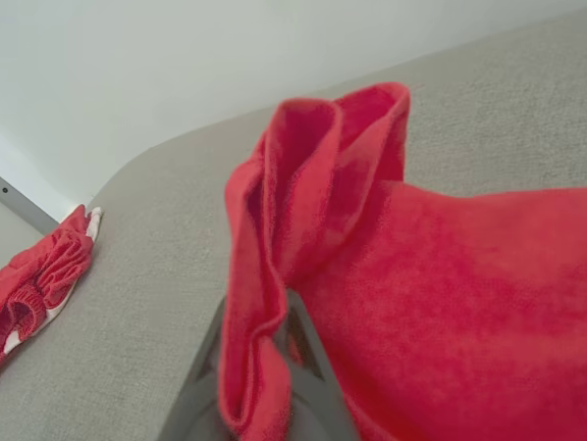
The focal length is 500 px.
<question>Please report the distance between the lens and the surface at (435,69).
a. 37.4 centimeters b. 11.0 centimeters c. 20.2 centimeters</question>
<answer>a</answer>
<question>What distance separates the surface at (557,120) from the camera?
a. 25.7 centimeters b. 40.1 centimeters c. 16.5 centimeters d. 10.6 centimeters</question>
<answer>a</answer>
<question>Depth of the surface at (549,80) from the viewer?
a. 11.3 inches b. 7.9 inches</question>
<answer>a</answer>
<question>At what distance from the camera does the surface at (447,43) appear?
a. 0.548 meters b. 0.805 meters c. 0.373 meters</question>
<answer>a</answer>
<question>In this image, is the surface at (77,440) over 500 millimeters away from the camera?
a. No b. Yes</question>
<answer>a</answer>
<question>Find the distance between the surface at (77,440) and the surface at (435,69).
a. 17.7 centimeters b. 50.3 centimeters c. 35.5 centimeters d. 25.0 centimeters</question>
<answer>c</answer>
